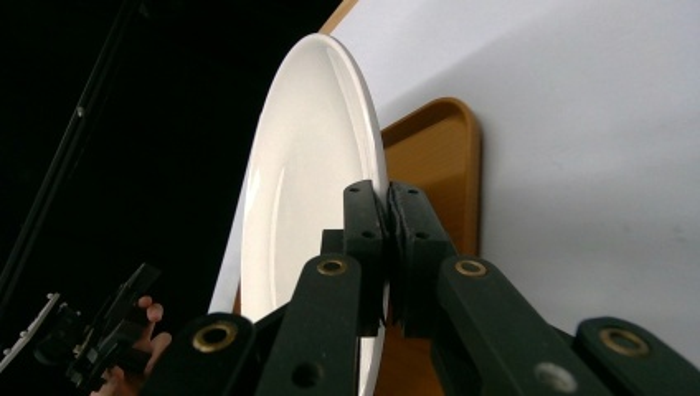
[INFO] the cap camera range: Not in this picture.
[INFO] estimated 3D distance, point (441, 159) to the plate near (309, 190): 8.1 cm.
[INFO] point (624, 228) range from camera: 12.1 cm.
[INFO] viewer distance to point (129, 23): 115.4 cm.
